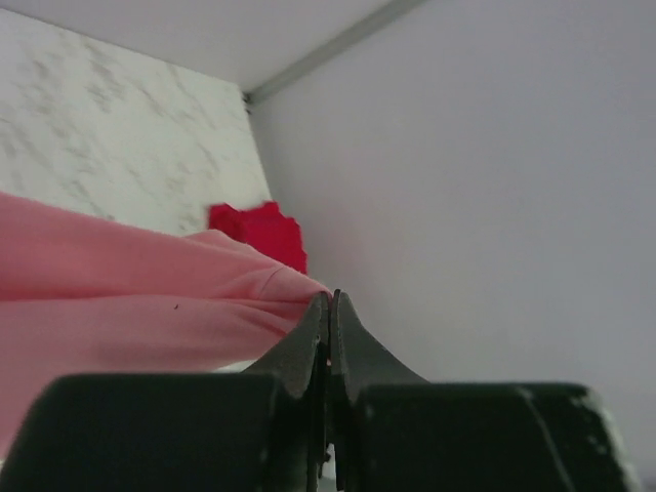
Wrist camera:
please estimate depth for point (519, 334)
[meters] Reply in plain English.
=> Roughly 0.791 meters.
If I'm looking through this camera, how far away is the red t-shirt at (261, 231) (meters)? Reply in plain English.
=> Depth: 0.817 meters.
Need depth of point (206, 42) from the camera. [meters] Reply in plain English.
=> That's 0.780 meters.
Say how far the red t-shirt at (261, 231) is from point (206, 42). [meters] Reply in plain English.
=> Around 0.384 meters.
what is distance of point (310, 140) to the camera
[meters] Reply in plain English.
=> I'd estimate 0.973 meters.
